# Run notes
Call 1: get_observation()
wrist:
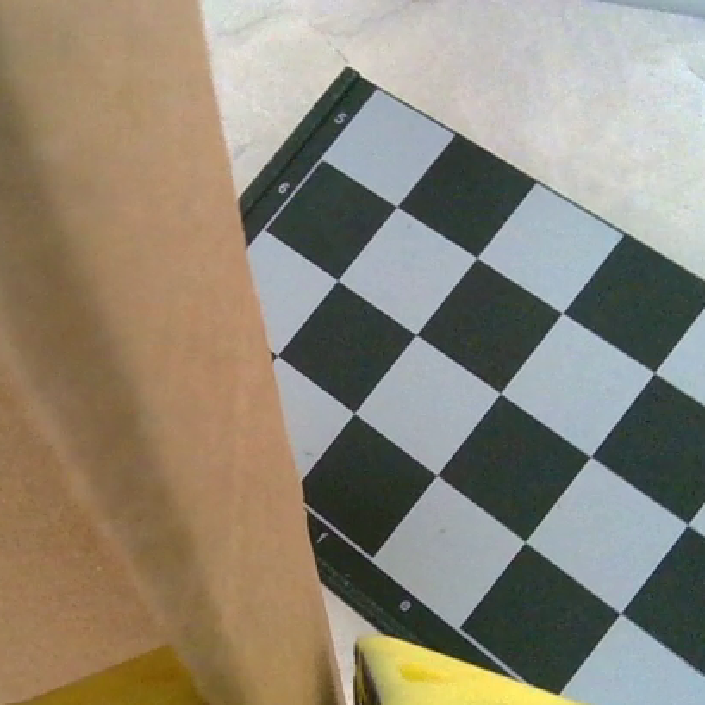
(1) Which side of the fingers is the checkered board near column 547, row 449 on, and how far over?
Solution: For the checkered board near column 547, row 449: 9.7 centimetres to the right.
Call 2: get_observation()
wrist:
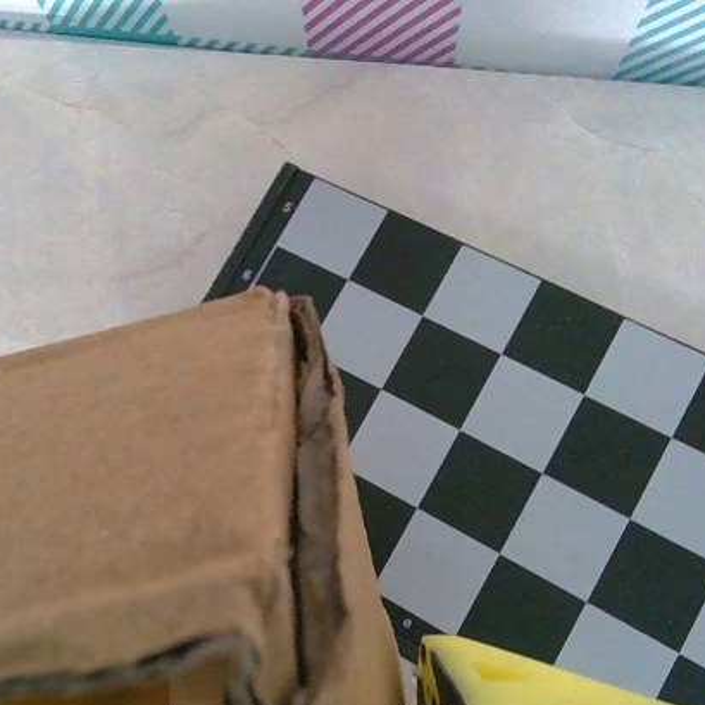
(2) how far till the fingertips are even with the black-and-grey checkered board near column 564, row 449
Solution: 19.0 centimetres ahead.
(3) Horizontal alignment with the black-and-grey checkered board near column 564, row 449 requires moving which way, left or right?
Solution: Pretty sure it's right.
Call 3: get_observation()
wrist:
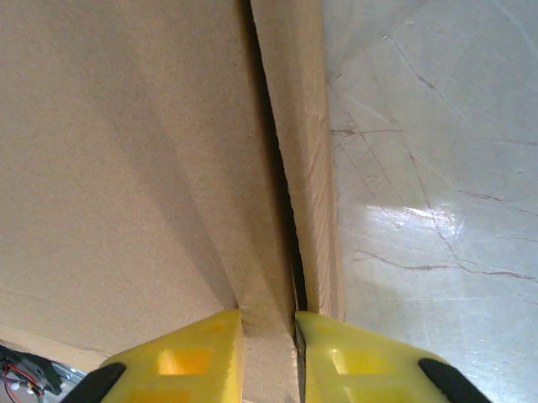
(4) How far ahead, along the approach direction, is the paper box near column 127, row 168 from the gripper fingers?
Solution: That'd be 4.0 centimetres.
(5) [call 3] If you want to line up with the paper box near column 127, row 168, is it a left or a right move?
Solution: Left!
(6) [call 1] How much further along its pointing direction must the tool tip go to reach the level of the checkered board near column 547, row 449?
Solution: Looks like 15.3 centimetres.
